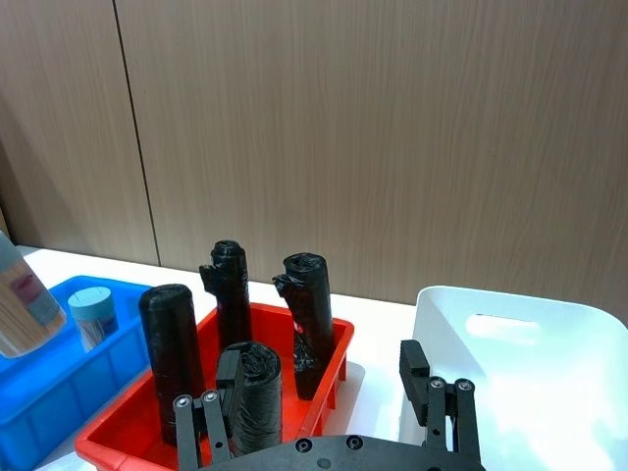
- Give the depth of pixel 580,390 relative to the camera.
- 41.3 centimetres
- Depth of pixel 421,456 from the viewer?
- 10.7 centimetres
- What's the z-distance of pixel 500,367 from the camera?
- 45.0 centimetres
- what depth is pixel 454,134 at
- 52.0 centimetres
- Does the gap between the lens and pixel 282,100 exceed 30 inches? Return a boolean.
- False
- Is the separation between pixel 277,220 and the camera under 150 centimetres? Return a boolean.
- True
